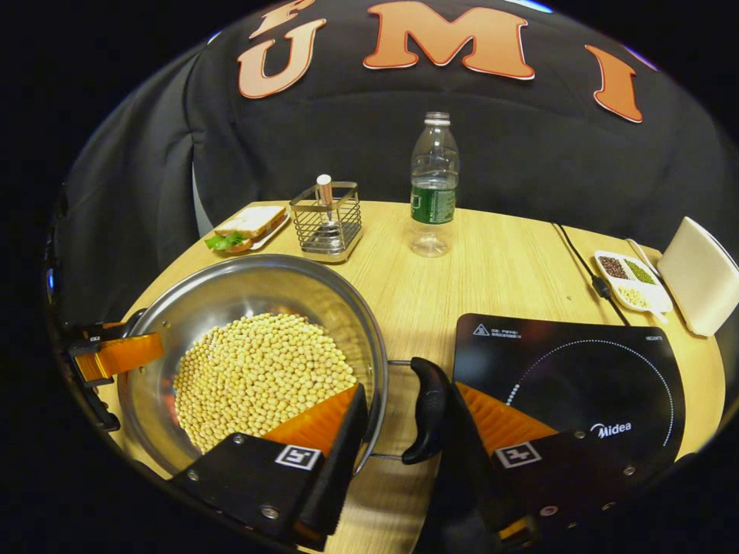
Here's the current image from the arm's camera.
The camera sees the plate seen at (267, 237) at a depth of 378 millimeters.
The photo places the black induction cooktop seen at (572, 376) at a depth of 130 millimeters.
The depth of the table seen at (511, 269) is 297 millimeters.
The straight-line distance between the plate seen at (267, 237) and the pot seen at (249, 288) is 164 millimeters.
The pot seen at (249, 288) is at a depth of 244 millimeters.
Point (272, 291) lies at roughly 245 millimeters from the camera.
